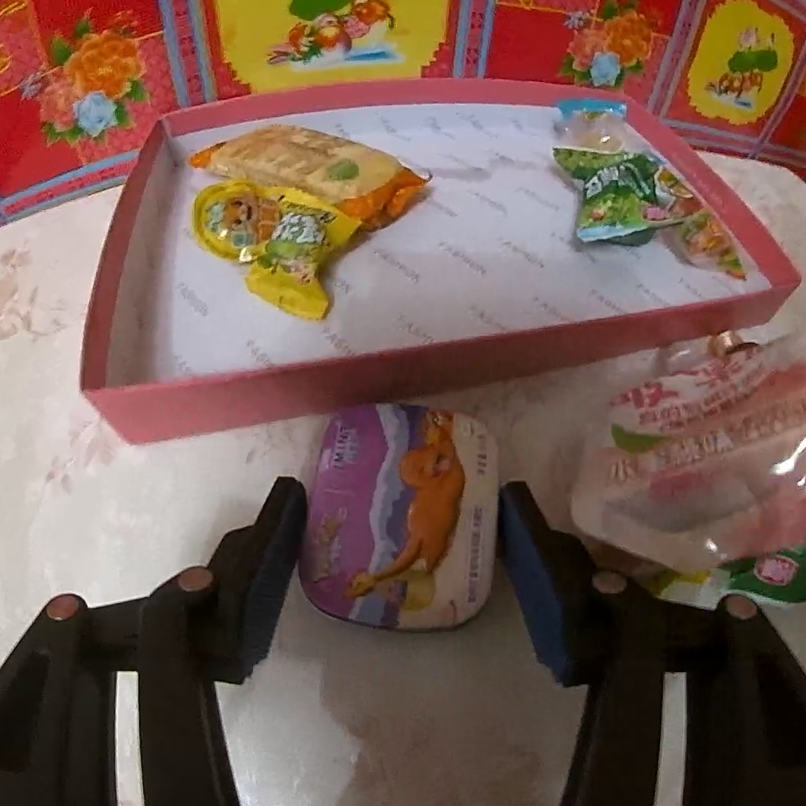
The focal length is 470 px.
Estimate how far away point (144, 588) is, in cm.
10.8
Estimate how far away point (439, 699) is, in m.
0.096
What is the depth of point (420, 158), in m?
0.221
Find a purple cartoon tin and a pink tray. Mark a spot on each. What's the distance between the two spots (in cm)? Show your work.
Purple cartoon tin: at (401, 518), depth ≈ 10.6 cm
Pink tray: at (148, 404), depth ≈ 11.4 cm
Difference in the image plane ≈ 7.3 cm
Depth difference = 11.4 - 10.6 = 0.8 cm
Straight-line distance = √(difference in the image plane² + depth difference²) = √(7.3² + 0.8²) = 7.3 cm
